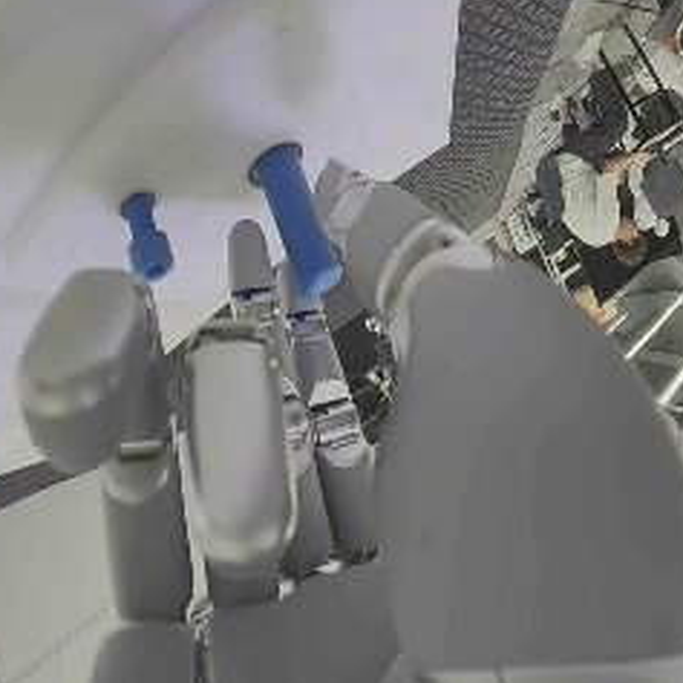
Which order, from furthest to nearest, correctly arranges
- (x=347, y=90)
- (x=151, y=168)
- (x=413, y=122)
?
(x=413, y=122) → (x=347, y=90) → (x=151, y=168)

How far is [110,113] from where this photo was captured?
79mm

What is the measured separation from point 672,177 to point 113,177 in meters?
2.46

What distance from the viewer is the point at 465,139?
0.23 metres

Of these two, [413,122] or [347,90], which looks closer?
[347,90]

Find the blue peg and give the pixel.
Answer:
(298,217)

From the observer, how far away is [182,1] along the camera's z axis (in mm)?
67

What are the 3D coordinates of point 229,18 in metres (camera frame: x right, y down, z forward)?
(-0.028, -0.059, 0.078)

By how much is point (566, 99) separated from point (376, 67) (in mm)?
2158

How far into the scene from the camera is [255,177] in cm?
13.9

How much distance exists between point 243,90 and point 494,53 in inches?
5.00

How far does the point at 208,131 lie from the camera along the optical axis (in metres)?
0.10

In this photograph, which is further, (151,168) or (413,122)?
(413,122)

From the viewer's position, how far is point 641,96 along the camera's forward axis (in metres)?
1.51

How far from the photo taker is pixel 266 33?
8.8 cm

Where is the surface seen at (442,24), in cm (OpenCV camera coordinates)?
(3.4, -9.4, 12.2)

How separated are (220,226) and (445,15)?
108mm

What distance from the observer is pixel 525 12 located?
136 mm
